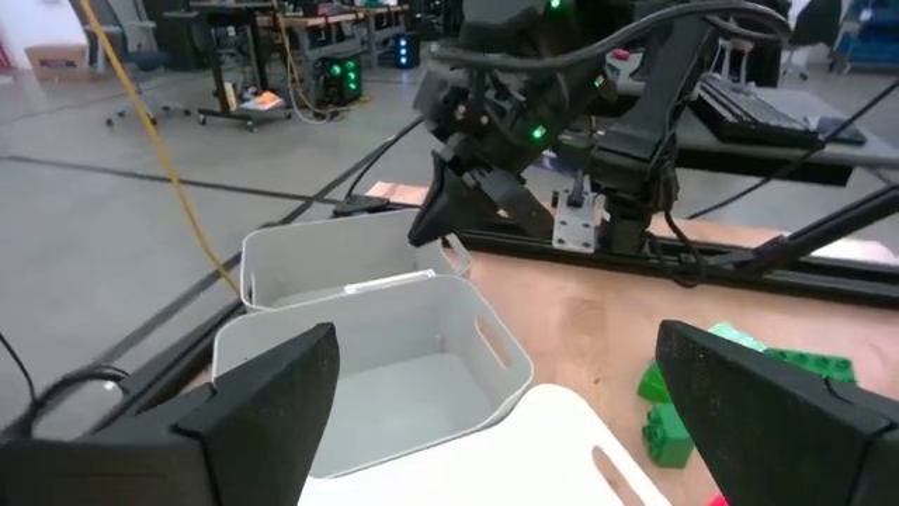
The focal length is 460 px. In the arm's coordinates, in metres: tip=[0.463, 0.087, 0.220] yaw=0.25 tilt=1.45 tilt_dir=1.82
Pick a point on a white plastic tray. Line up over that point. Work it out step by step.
White plastic tray: at (429, 388)
Where the gripper would land: below the image
Offset right in the image ≈ -0.028 m
Offset up in the image ≈ 0.199 m
Image right, in the arm's axes = (cos(yaw), sin(yaw)) = (cos(0.25), sin(0.25)) = (0.969, 0.247)
Image up, in the arm's axes = (-sin(yaw), cos(yaw)) = (-0.247, 0.969)
Move = offset right * image right + offset up * image up = -0.028 * (0.969, 0.247) + 0.199 * (-0.247, 0.969) = (-0.076, 0.186) m
Target = tip + move = (0.463, 0.087) + (-0.076, 0.186) = (0.387, 0.273) m
Distance to move = sqrt((-0.076)^2 + 0.186^2) = 0.201 m
Lined up already (within 0.02 m)? 0.201 >= 0.02, so no
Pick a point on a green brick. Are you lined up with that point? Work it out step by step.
Green brick: at (666, 437)
Where the gripper would land: below the image
Offset right in the image ≈ 0.139 m
Offset up in the image ≈ 0.132 m
Image right, in the arm's axes = (cos(yaw), sin(yaw)) = (cos(0.25), sin(0.25)) = (0.969, 0.247)
Image up, in the arm's axes = (-sin(yaw), cos(yaw)) = (-0.247, 0.969)
Move = offset right * image right + offset up * image up = 0.139 * (0.969, 0.247) + 0.132 * (-0.247, 0.969) = (0.102, 0.162) m
Target = tip + move = (0.463, 0.087) + (0.102, 0.162) = (0.565, 0.249) m
Distance to move = sqrt(0.102^2 + 0.162^2) = 0.191 m
Lined up (within 0.02 m)? 0.191 >= 0.02, so no
